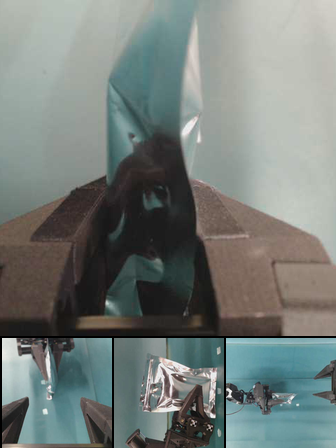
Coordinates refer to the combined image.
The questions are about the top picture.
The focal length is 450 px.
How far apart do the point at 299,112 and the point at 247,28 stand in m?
0.06

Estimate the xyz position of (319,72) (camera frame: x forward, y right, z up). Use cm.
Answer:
(23.7, 8.0, 5.1)

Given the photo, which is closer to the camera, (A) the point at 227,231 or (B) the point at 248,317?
(B) the point at 248,317

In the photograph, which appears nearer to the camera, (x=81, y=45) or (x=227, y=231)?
(x=227, y=231)

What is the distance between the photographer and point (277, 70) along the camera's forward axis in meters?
0.23

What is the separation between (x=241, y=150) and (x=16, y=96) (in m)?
0.10

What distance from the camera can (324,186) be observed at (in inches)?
7.54

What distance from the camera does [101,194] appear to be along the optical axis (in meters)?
0.13

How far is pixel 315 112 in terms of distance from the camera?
0.22 metres

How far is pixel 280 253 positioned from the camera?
94 mm

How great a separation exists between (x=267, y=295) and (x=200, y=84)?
148mm

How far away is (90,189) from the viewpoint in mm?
133

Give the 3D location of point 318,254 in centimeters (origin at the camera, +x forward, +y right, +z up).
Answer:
(9.4, 3.2, -1.8)

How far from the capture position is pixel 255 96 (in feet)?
0.72

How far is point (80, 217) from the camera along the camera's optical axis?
0.11 metres

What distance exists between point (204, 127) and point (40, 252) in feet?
0.40
